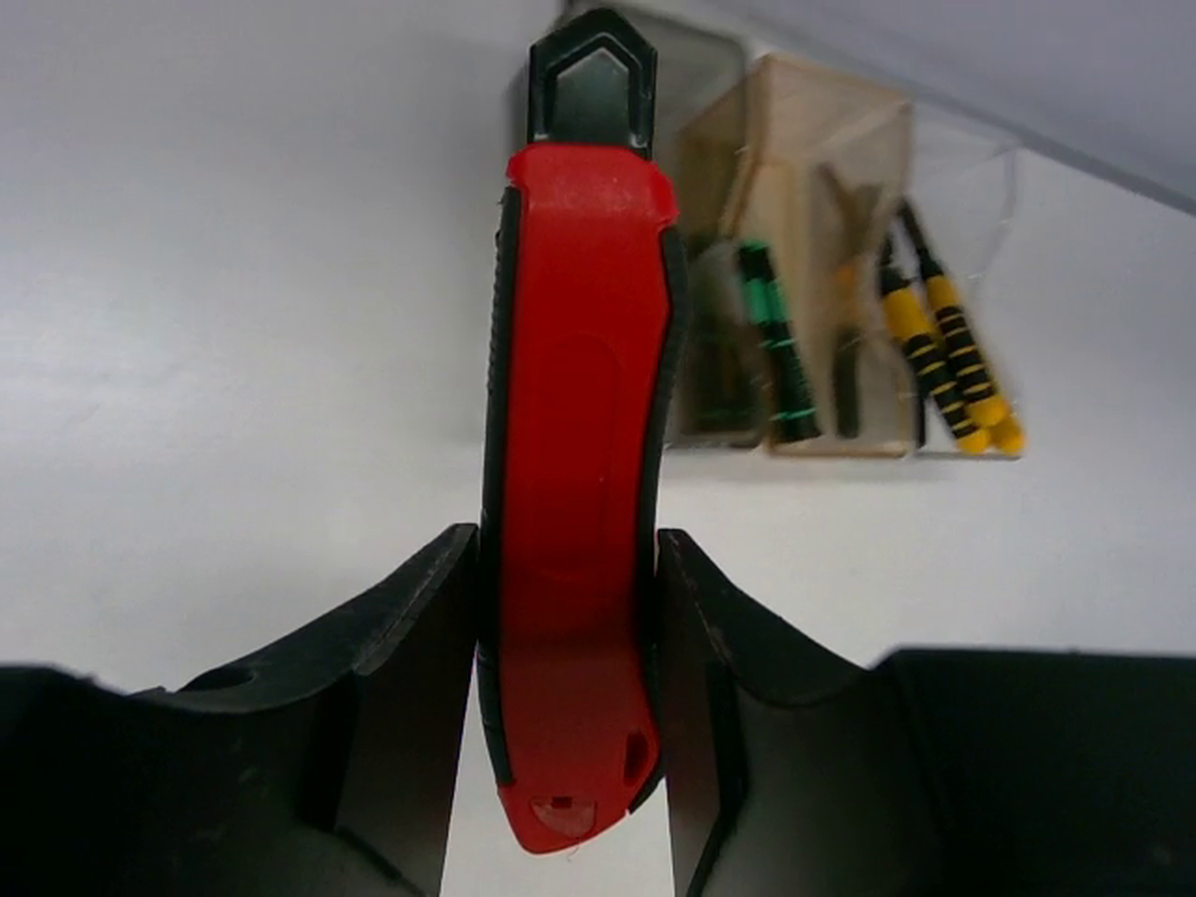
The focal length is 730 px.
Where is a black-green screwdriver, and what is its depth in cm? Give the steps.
Position in the image: (776, 346)
Endpoints: (754, 241), (798, 442)
Size in pixels = √((798 - 754)² + (442 - 241)²) = 206 px
Actual size ≈ 9.9 cm
Distance = focal length · actual size / size in pixels = 730 · 9.9 / 206 = 35.1 cm
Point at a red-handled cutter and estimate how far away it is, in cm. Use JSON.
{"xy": [576, 486], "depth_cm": 12.1}
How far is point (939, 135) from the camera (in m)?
0.430
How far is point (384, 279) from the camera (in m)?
0.280
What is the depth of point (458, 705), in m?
0.126
